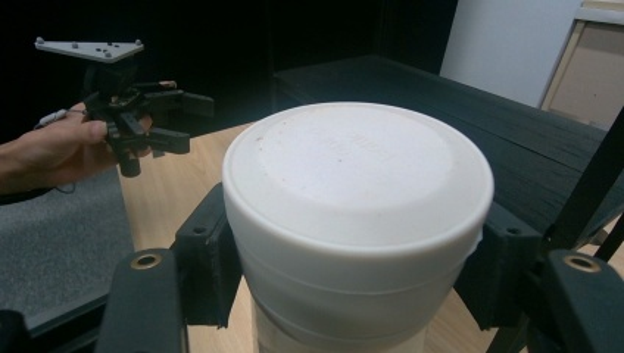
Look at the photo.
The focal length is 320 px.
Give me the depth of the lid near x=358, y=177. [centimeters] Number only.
6
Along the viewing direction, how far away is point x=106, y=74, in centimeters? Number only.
35
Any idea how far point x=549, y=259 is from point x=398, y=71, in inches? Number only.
19
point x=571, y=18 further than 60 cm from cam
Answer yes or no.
yes
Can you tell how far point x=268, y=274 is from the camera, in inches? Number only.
2
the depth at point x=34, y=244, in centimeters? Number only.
127
